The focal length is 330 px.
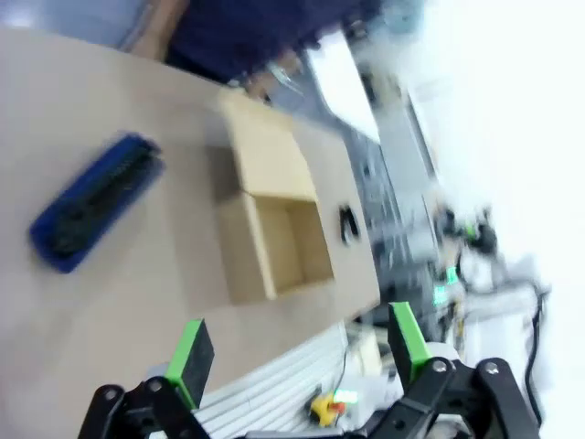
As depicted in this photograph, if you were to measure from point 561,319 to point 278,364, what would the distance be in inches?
154.35

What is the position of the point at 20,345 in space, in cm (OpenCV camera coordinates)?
(-31.5, 14.0, 26.9)

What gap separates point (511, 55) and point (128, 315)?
15.673 feet

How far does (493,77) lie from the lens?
342.6cm

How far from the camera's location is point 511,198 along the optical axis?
3.387 metres

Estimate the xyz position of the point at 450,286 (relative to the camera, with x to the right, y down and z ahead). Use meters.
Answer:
(1.304, 0.518, 2.516)

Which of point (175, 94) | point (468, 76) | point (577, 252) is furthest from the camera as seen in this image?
point (468, 76)

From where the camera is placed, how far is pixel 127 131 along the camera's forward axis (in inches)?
18.54

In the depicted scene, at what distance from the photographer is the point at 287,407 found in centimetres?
80.8

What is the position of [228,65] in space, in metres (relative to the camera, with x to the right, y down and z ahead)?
(-0.156, -0.383, 0.726)

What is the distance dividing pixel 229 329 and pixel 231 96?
426 mm

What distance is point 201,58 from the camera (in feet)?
2.320

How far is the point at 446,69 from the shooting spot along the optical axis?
379.1 centimetres

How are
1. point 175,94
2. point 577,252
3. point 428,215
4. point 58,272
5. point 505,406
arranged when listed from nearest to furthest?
point 505,406 < point 58,272 < point 175,94 < point 428,215 < point 577,252

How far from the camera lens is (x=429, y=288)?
244.8cm

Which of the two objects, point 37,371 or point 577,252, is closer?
point 37,371

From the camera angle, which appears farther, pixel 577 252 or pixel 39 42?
pixel 577 252

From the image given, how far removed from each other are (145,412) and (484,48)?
487.7cm

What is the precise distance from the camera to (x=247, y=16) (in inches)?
23.53

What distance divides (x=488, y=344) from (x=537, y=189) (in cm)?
216.0

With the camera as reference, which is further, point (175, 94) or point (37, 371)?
point (175, 94)

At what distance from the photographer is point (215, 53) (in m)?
0.693

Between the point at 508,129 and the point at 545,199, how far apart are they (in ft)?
3.192
